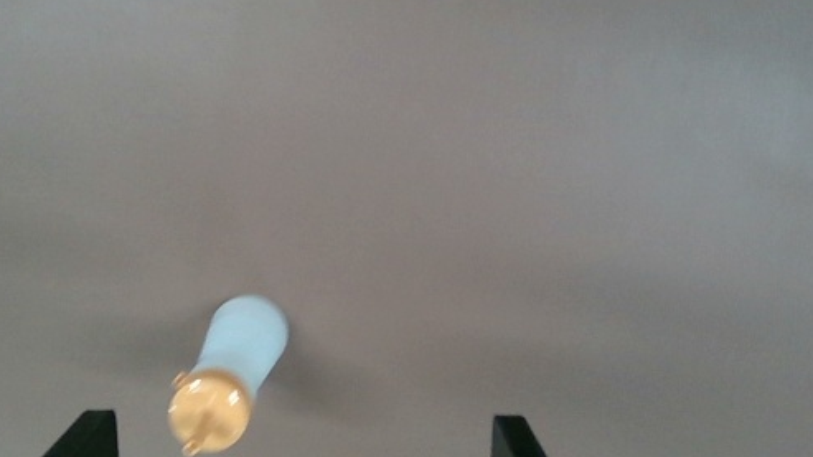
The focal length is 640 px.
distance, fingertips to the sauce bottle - 0.297m
